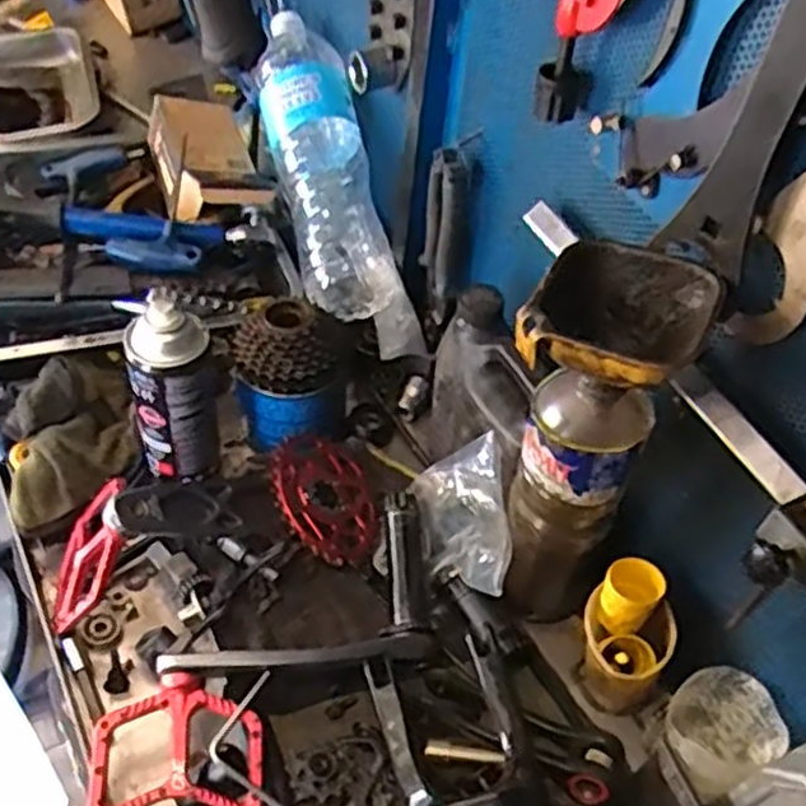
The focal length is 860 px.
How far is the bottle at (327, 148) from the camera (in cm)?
83.1
